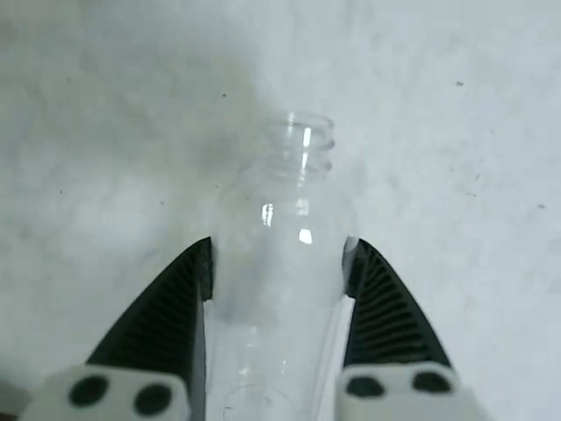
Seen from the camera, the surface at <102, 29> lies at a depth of 13.5 cm.
